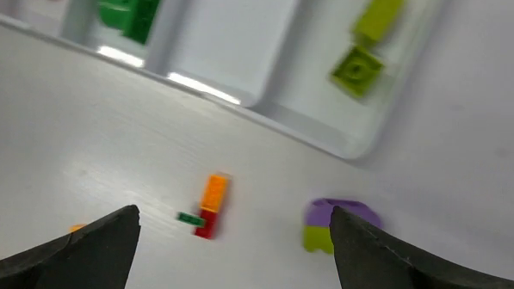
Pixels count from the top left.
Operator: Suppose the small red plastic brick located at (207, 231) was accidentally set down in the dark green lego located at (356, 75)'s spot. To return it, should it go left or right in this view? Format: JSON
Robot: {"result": "left"}
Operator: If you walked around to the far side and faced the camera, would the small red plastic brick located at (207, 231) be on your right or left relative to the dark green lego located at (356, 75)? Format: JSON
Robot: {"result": "right"}
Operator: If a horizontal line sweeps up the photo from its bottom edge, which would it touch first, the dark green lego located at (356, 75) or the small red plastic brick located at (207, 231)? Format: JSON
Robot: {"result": "the small red plastic brick"}
